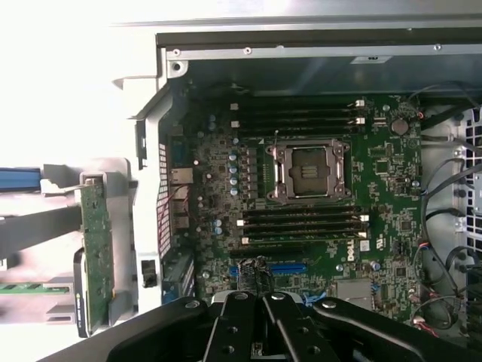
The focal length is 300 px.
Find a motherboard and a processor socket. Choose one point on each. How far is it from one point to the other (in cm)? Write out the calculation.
Motherboard: at (305, 184), depth ≈ 35.8 cm
Processor socket: at (309, 166), depth ≈ 35.8 cm
Gap in the image plane ≈ 2.2 cm
Depth gap = 35.8 - 35.8 = 0.0 cm
Total distance = √(gap in the image plane² + depth gap²) = √(2.2² + 0.0²) = 2.2 cm
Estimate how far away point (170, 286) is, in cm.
25.1
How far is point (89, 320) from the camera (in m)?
0.30
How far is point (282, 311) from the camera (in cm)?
9.7
